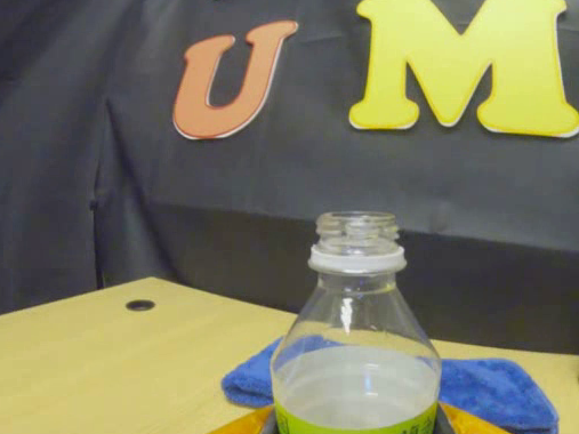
I need to know: is the point at (379, 284) nearer the camera than the point at (549, 303) is? -> Yes
I need to know: is the point at (400, 54) nearer the camera than the point at (178, 290) is? -> Yes
I need to know: is the point at (77, 106) nearer the camera than the point at (234, 70) is? -> No
How far away from the viewer does the point at (458, 427) sit? -> 9.6 cm
